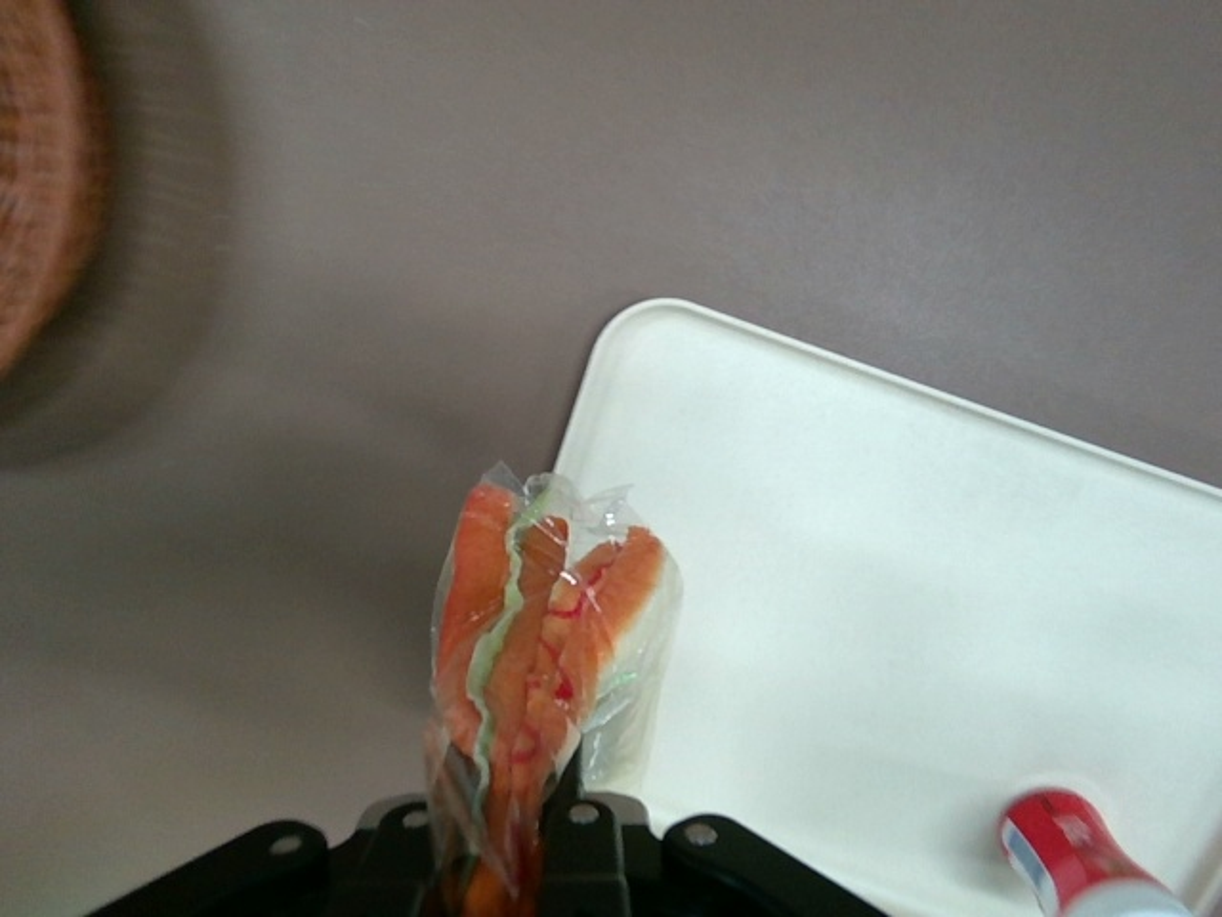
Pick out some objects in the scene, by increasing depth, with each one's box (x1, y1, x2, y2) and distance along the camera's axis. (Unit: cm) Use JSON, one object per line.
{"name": "red can", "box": [999, 789, 1191, 917], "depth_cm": 33.8}
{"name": "white tray", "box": [558, 300, 1222, 917], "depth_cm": 35.5}

